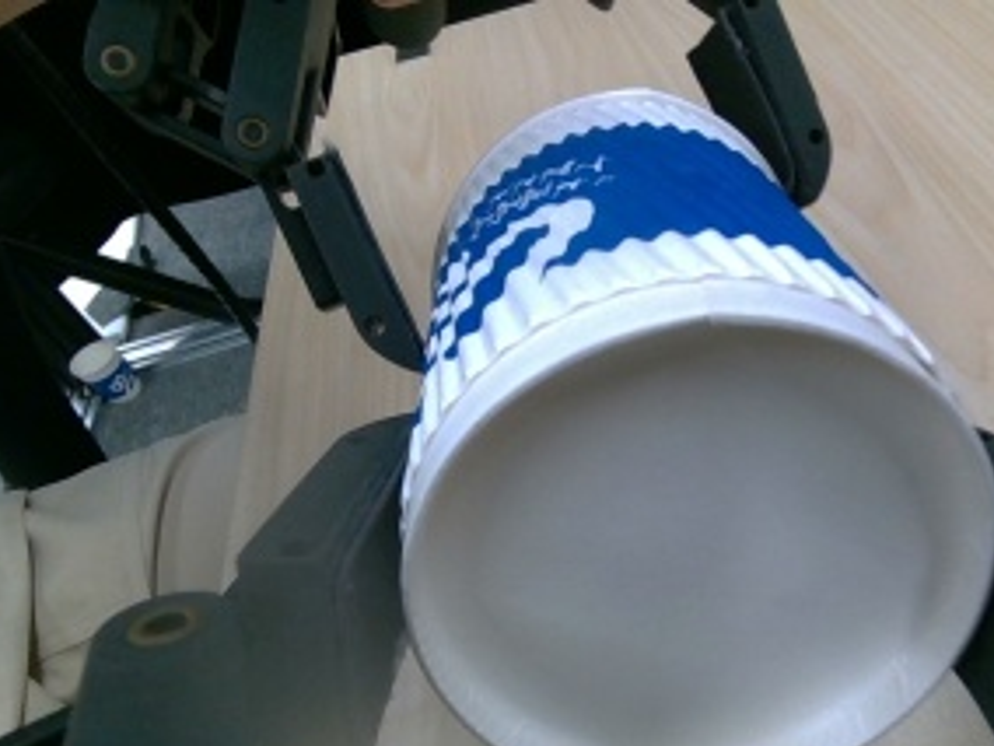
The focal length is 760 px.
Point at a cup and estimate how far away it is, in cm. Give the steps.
Pixel: (701, 520)
Endpoints: (426, 667), (865, 287)
Span in the image = sqrt((865 - 426)^2 + (667 - 287)^2) = 581 px
Physical span ≈ 5.5 cm
Depth = focal length * physical span / span in the image = 760 * 5.5 / 581 = 7.2 cm
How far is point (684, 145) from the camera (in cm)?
9.0
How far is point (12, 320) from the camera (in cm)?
45.0
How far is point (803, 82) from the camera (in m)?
0.14
